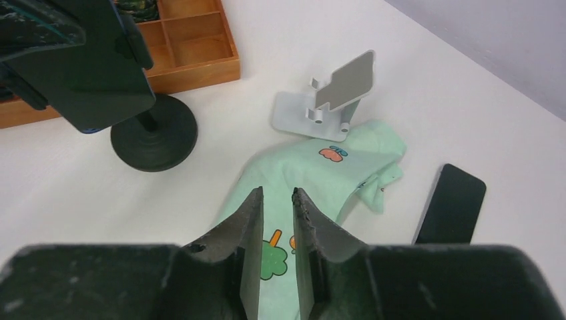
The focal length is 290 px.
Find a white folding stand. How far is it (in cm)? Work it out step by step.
Position in the image: (315, 115)
Endpoints: (320, 81), (346, 137)
Apparent span = sqrt((346 - 320)^2 + (137 - 81)^2) = 62 px
Actual span ≈ 8.7 cm
Distance from the camera = focal length * actual span / apparent span = 290 * 8.7 / 62 = 40.7 cm
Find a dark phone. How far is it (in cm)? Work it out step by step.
Position in the image: (454, 206)
Endpoints: (430, 202), (477, 220)
Apparent span = sqrt((477 - 430)^2 + (220 - 202)^2) = 50 px
Actual span ≈ 7.1 cm
Distance from the camera = focal length * actual span / apparent span = 290 * 7.1 / 50 = 41.2 cm
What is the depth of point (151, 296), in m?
0.03
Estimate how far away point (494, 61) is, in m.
0.50
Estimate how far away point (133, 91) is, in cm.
24.3
